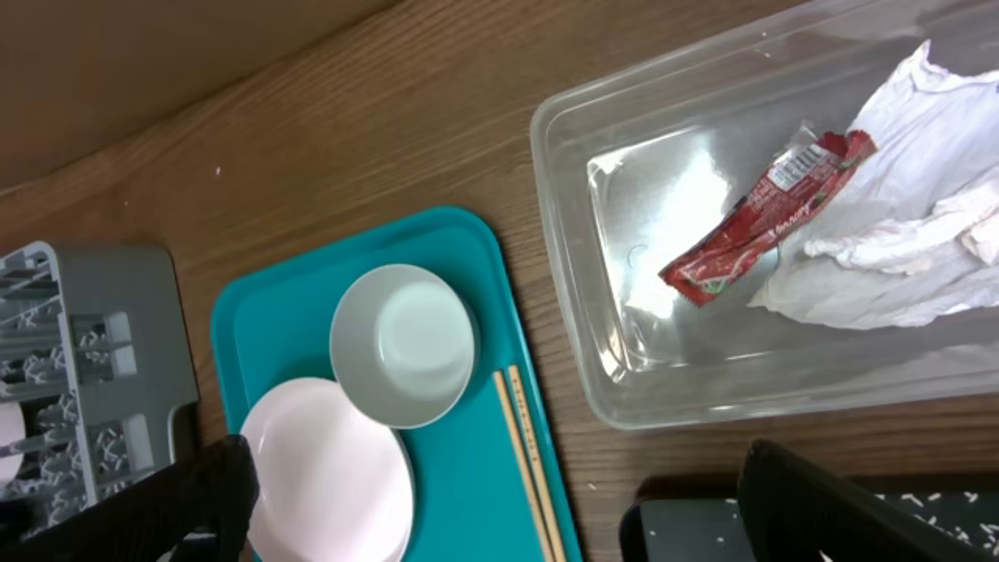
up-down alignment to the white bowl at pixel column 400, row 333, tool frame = Down 14.3 cm
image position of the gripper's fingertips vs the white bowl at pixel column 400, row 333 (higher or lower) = Lower
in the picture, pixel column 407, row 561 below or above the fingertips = Below
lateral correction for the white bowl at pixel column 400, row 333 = Left
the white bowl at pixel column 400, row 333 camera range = 41.8 cm
